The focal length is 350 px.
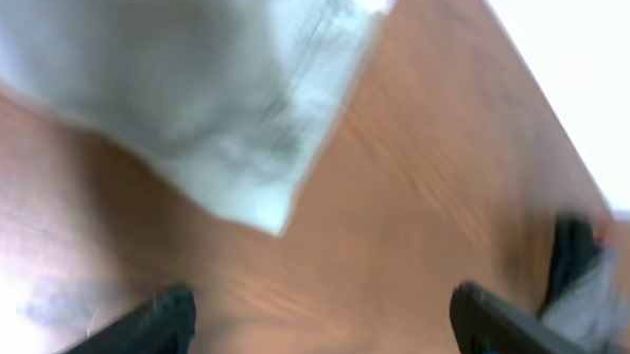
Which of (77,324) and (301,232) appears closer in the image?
(77,324)

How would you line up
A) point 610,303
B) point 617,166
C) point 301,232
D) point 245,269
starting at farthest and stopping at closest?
point 617,166, point 610,303, point 301,232, point 245,269

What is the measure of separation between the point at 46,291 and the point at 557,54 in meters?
0.764

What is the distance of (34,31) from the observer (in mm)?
196

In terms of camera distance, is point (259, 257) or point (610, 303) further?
point (610, 303)

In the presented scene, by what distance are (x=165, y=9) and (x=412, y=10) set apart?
1.063 ft

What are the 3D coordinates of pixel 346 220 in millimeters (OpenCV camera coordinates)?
(34, 47, 367)

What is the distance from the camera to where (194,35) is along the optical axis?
0.249m

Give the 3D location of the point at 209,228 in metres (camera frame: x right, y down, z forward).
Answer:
(-0.085, 0.042, 0.282)

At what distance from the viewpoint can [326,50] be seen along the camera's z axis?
0.317 meters

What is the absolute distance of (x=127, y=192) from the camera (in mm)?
249

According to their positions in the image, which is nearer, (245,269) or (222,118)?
(222,118)

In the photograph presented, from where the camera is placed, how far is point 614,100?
0.642 m

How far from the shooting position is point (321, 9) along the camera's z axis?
31.1cm

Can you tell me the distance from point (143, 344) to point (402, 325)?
40.0 centimetres

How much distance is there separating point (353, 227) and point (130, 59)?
255 millimetres

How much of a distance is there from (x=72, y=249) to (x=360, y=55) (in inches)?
12.43

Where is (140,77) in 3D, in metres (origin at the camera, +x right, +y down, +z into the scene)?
(-0.116, -0.066, 0.231)

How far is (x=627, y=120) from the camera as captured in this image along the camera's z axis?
2.219 feet

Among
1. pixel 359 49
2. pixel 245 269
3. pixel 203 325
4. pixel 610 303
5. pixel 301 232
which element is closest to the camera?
pixel 203 325

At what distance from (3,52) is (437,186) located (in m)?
0.440

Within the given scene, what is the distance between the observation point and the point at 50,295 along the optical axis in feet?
0.727

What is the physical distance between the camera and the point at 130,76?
0.746ft
